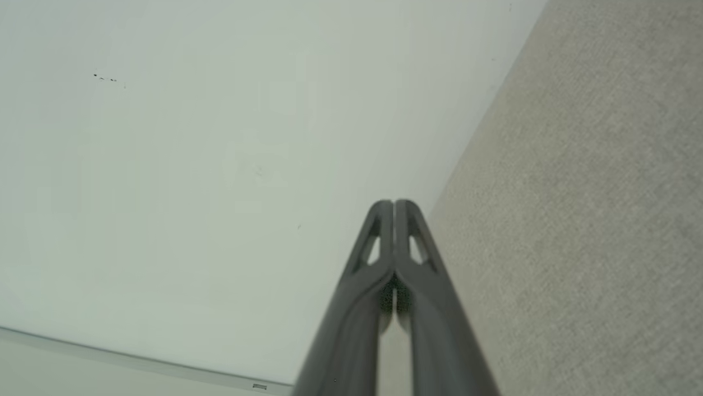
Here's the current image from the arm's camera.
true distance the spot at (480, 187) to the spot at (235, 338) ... 86 cm
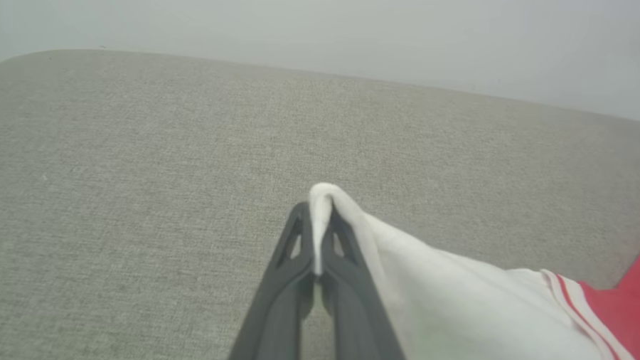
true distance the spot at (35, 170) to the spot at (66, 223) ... 6 cm
